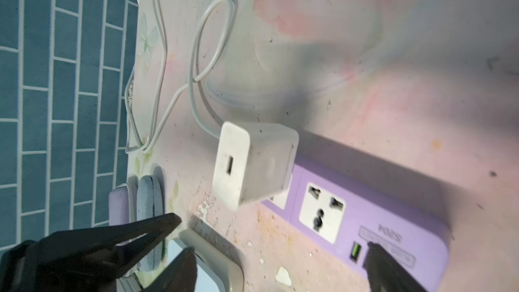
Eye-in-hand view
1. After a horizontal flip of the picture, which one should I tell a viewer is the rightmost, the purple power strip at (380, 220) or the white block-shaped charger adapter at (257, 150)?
the white block-shaped charger adapter
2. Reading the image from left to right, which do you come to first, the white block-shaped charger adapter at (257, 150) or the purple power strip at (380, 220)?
the white block-shaped charger adapter
